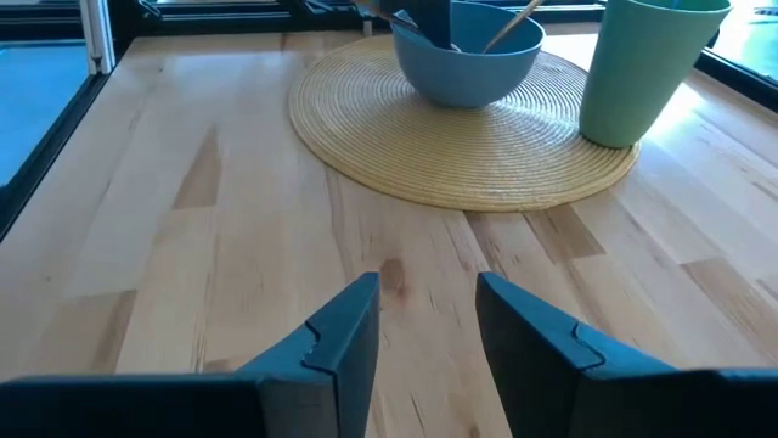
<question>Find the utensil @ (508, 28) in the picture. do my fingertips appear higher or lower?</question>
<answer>lower</answer>
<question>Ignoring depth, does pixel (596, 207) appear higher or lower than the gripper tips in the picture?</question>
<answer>higher</answer>
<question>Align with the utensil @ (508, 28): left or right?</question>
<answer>right</answer>
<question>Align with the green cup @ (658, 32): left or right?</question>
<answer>right</answer>
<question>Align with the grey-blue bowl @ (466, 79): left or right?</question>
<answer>right</answer>
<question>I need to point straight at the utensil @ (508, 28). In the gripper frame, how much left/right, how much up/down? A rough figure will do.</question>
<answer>4 inches to the right and 4 inches up</answer>
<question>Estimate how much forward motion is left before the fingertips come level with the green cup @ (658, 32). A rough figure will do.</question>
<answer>9 inches</answer>
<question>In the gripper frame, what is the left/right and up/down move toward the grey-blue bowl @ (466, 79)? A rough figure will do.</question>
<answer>2 inches to the right and 2 inches up</answer>
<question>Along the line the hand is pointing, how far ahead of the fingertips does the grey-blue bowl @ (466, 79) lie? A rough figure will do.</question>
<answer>11 inches</answer>
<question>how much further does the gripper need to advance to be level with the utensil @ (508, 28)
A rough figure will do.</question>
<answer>14 inches</answer>
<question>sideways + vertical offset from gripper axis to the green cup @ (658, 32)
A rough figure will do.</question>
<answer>7 inches to the right and 3 inches up</answer>
